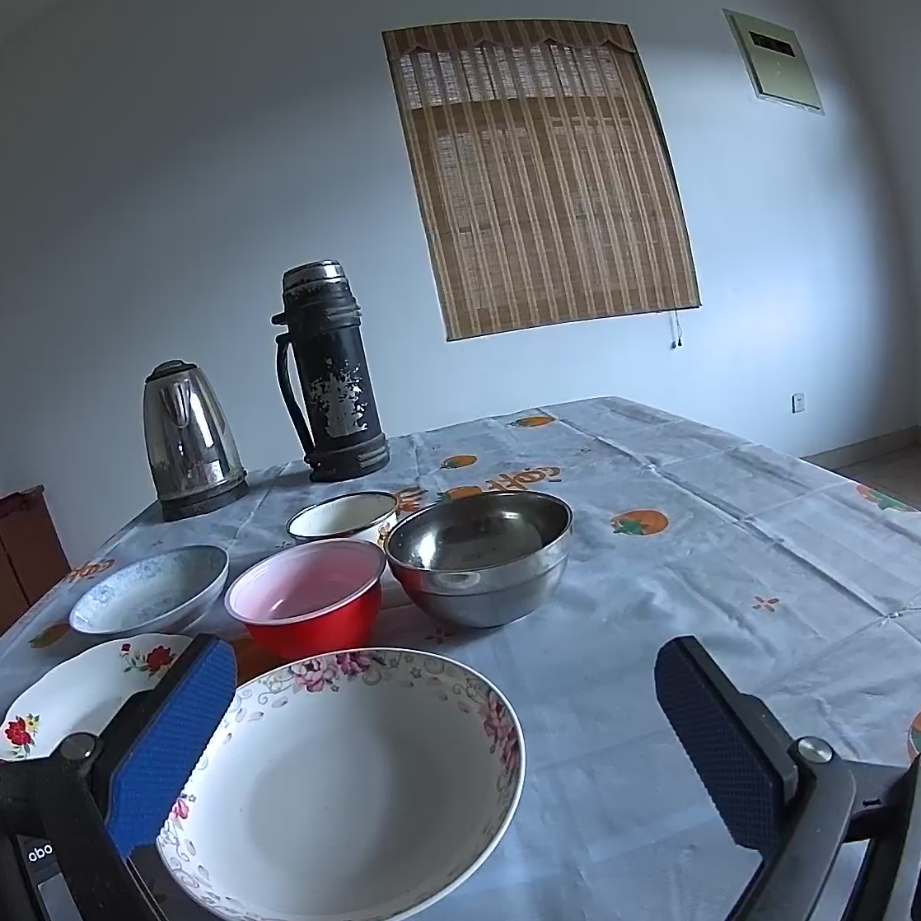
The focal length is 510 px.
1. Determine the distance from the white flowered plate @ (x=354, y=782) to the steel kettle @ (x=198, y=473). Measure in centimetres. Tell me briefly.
roughly 65.8 cm
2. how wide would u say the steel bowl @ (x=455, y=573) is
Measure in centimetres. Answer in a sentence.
That'd be about 10.8 cm.
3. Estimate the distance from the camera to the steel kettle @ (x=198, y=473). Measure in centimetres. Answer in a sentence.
It's about 74.6 cm away.
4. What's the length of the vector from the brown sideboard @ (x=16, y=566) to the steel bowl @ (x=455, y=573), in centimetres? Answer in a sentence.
The distance is about 247.0 cm.
